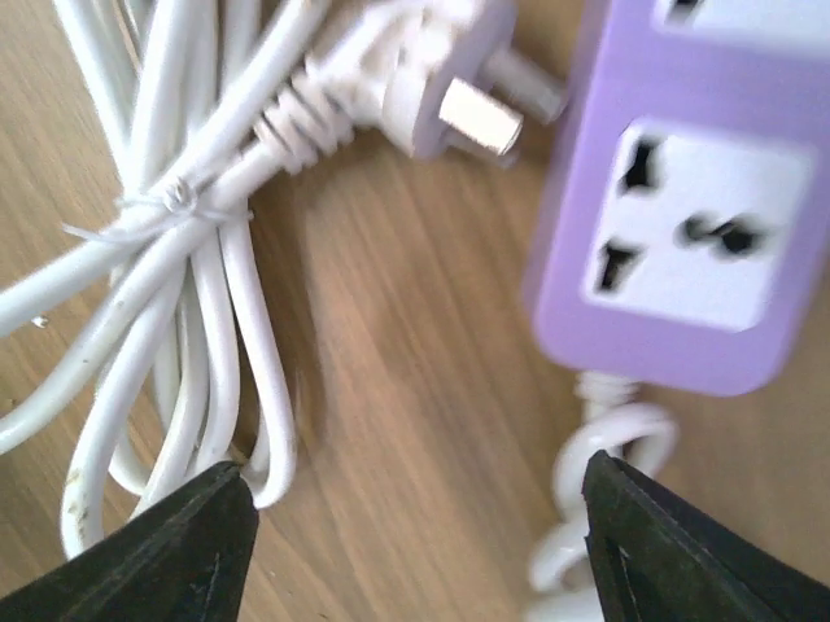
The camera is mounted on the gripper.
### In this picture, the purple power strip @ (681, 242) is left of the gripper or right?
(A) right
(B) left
A

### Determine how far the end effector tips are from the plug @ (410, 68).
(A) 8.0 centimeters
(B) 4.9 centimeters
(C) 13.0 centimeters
A

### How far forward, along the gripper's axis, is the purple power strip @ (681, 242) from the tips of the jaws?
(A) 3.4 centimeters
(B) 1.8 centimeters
B

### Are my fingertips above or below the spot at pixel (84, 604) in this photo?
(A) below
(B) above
B

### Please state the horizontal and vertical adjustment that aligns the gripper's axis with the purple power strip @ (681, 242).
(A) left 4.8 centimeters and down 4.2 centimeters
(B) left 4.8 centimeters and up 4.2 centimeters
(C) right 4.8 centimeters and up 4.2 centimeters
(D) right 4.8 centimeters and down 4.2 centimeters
C

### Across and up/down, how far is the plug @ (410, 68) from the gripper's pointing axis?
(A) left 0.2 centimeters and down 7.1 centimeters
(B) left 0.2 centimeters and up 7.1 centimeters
B

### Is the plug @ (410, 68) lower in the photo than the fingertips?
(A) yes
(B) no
B

